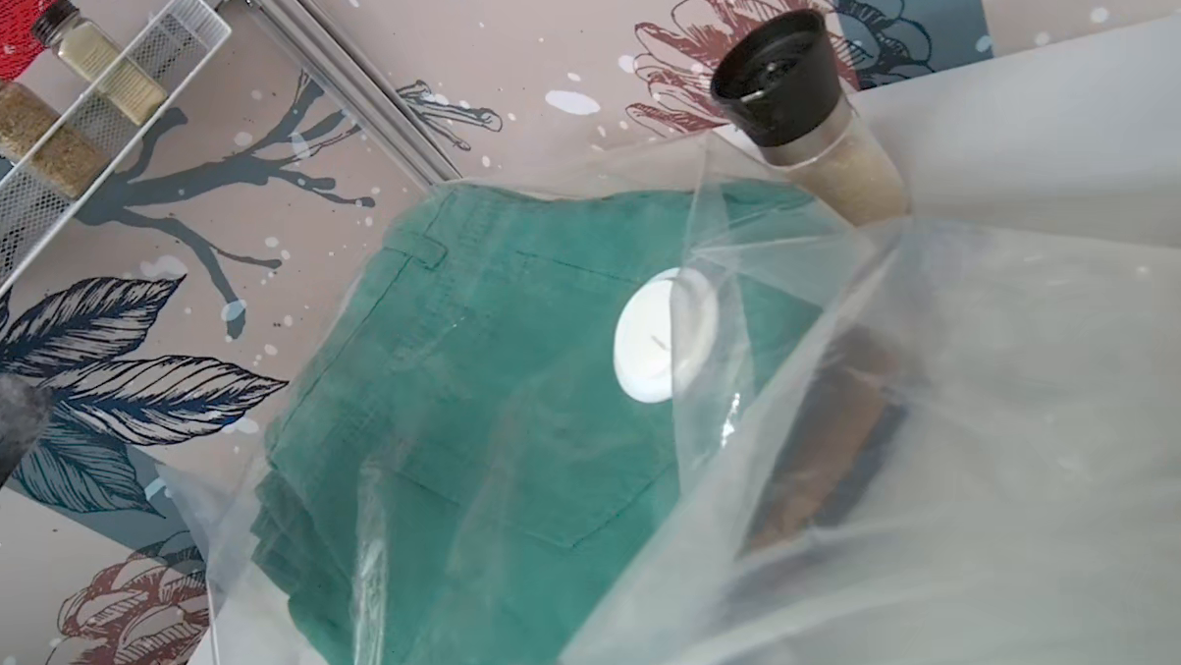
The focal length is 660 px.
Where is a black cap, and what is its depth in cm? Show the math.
Pixel: (775, 80)
Edges: (751, 31), (814, 127)
Span in the image = √((814 - 751)² + (127 - 31)²) = 115 px
Actual span ≈ 6.4 cm
Depth = focal length × actual span / span in the image = 660 × 6.4 / 115 = 36.7 cm
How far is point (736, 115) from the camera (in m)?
0.35
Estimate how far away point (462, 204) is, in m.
0.40
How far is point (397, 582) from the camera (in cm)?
30.4
